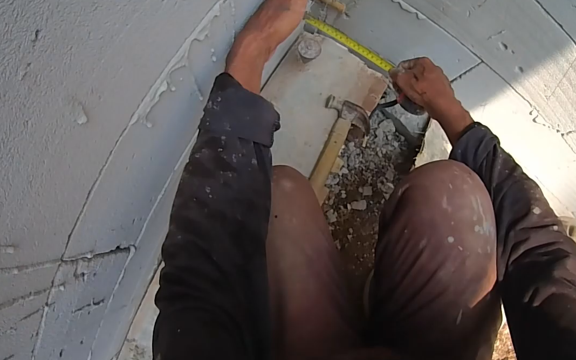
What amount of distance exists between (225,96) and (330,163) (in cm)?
42.3

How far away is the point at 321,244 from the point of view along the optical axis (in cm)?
37.4

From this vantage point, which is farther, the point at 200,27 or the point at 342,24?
the point at 342,24

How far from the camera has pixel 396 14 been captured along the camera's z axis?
581 mm

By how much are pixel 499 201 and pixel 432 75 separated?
0.222 metres

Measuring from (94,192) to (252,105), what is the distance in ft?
0.569

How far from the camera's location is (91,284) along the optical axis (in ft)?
1.073

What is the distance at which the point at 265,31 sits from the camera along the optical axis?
0.346 m

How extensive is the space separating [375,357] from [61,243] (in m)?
0.353

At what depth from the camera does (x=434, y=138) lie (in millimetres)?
711

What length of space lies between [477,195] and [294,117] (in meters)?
0.490

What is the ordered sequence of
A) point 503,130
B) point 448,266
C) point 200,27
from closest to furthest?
point 200,27 < point 448,266 < point 503,130

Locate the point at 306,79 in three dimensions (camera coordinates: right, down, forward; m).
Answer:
(0.040, -0.239, 0.761)

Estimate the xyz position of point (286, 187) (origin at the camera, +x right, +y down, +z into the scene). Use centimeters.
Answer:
(-0.2, 0.9, 37.6)

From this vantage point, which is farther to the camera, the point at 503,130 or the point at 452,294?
the point at 503,130

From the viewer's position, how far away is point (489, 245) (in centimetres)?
32.4

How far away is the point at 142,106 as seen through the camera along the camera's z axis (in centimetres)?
26.6

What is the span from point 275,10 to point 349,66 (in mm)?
466

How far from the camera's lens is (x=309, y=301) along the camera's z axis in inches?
13.71

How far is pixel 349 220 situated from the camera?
74.7 cm

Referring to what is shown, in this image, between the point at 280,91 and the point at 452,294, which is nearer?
the point at 452,294

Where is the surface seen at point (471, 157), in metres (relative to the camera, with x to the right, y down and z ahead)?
(0.236, -0.032, 0.382)

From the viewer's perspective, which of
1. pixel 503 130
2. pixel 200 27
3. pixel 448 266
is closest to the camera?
pixel 200 27
